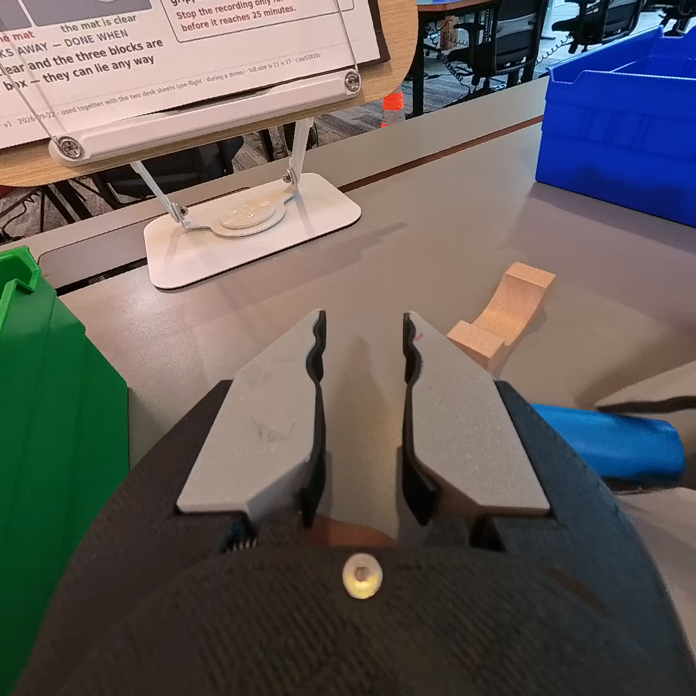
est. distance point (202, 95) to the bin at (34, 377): 20.1 cm
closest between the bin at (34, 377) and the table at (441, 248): The bin
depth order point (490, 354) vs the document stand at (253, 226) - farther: The document stand at (253, 226)
